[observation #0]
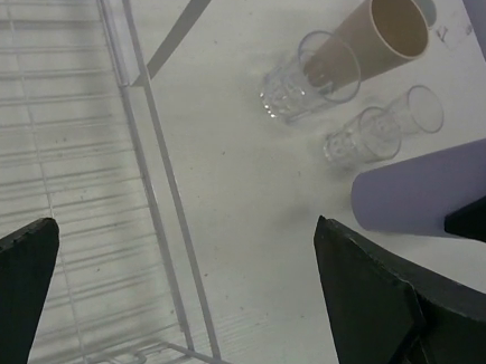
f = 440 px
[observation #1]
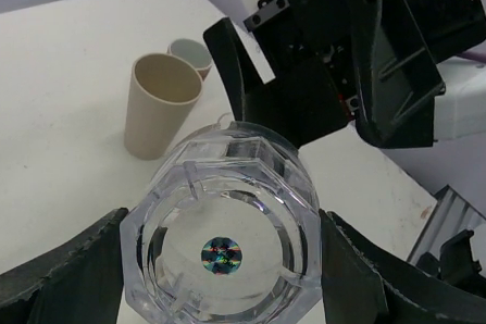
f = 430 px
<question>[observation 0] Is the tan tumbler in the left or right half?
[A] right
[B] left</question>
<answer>A</answer>
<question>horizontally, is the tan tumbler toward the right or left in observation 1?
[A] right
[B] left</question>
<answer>B</answer>
